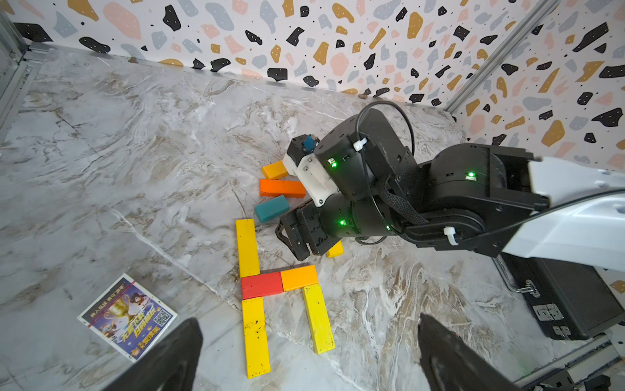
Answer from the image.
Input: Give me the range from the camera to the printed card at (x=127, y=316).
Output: 270 mm.
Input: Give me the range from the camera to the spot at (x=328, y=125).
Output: 566 mm.
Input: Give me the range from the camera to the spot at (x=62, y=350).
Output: 253 mm.
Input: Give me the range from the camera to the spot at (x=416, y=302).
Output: 410 mm.
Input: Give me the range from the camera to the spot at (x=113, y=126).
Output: 396 mm.
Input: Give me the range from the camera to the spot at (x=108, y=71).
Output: 448 mm.
